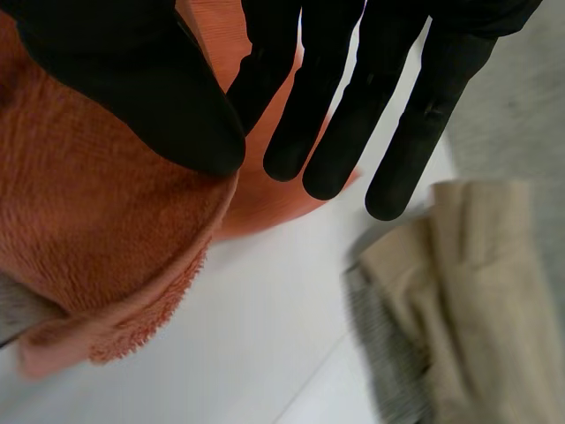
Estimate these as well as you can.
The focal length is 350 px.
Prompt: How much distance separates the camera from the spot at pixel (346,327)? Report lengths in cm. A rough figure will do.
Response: The camera is 30 centimetres from the spot at pixel (346,327).

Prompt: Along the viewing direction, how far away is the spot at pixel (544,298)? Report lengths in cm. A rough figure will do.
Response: 23 centimetres, roughly.

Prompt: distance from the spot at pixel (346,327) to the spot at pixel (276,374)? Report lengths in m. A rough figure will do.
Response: About 0.09 metres, straight-line.

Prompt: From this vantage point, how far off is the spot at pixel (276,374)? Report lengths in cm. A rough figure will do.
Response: Roughly 23 centimetres from the viewpoint.

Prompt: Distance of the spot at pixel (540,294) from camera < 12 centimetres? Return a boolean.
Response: false

